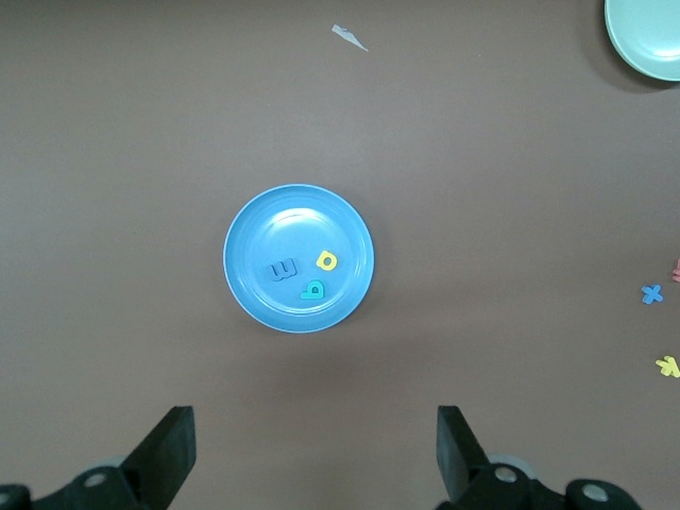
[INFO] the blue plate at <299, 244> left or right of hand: left
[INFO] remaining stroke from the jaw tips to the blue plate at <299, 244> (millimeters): 400
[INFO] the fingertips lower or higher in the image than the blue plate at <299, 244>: lower
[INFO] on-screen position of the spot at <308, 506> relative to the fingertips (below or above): below
